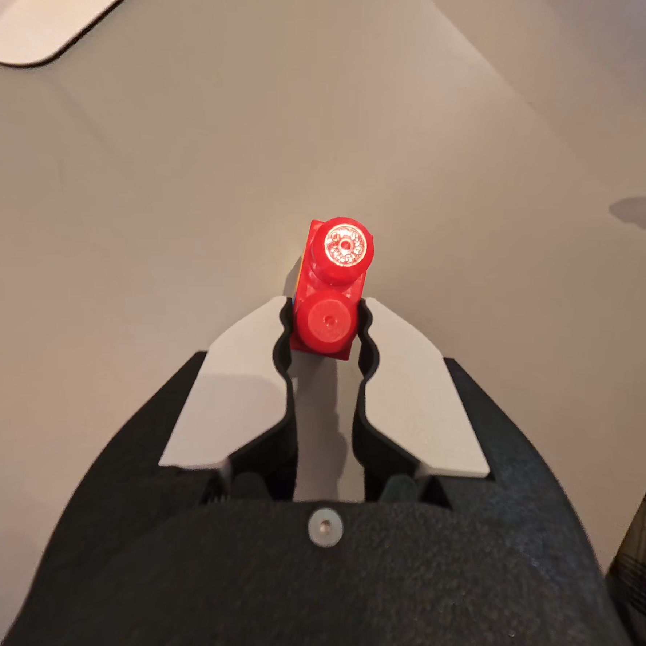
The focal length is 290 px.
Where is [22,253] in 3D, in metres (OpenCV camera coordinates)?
(-0.173, -0.040, 0.173)

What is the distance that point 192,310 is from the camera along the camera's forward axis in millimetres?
187

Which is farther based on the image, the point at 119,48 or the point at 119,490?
the point at 119,48

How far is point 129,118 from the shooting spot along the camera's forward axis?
0.610 ft

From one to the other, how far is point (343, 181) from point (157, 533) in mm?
212

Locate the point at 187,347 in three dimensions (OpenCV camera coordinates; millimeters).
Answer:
(-84, 15, 185)

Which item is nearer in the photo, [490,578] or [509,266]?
[490,578]

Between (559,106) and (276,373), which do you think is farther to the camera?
(559,106)

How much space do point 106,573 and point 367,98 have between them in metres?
0.27

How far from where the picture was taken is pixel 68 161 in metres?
0.18

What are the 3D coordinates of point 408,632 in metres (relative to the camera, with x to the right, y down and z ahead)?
(0.012, 0.041, 0.039)

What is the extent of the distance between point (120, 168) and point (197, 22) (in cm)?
11.1

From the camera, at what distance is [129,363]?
0.587ft

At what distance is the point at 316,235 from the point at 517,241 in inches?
7.51

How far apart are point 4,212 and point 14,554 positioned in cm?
19.2

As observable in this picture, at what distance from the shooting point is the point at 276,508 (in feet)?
0.17

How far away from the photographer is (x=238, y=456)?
6.4 centimetres

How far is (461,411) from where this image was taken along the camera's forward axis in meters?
0.07

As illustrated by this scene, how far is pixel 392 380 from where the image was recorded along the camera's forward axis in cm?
8.4

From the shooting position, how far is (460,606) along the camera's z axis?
1.60 inches

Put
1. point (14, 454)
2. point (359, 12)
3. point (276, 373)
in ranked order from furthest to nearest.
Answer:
1. point (359, 12)
2. point (14, 454)
3. point (276, 373)

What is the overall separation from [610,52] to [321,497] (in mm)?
436

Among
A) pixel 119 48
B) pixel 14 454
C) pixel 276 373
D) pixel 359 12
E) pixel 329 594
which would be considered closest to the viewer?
pixel 329 594
